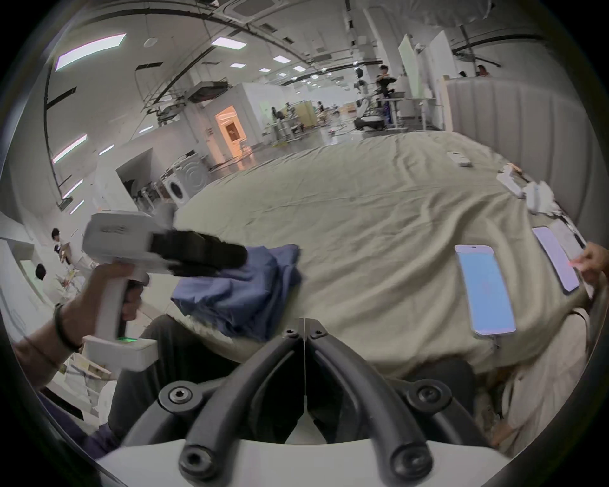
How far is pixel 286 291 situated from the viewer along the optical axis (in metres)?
0.26

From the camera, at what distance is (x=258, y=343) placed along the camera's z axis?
0.22 meters

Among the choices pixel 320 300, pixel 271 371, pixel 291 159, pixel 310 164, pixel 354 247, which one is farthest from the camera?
pixel 291 159

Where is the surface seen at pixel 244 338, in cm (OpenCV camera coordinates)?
(-8.6, 13.6, 22.8)

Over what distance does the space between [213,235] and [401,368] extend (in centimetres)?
54.1

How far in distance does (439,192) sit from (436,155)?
0.917 ft

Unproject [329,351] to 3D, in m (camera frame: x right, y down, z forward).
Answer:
(0.011, 0.049, 0.073)

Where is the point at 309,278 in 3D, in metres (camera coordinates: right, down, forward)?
(0.008, 0.054, 0.276)

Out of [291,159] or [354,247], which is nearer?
[354,247]

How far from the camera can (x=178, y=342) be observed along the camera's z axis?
9.92 inches

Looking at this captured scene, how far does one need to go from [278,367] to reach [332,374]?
2.4cm

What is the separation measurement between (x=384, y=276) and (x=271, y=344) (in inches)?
7.90

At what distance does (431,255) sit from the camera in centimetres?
22.8

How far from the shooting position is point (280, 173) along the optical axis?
73.6 cm

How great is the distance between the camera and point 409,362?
14.3 centimetres

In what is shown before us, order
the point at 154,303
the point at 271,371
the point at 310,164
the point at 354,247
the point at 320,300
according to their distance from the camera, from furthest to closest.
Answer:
the point at 310,164 → the point at 154,303 → the point at 354,247 → the point at 320,300 → the point at 271,371

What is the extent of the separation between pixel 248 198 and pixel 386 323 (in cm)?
59.1

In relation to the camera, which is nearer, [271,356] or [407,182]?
[271,356]

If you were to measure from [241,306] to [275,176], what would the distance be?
2.109 feet

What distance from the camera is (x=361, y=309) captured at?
21.0cm

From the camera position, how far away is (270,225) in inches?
17.01

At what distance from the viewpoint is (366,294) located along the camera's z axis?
8.82 inches

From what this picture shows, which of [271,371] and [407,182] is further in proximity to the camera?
[407,182]
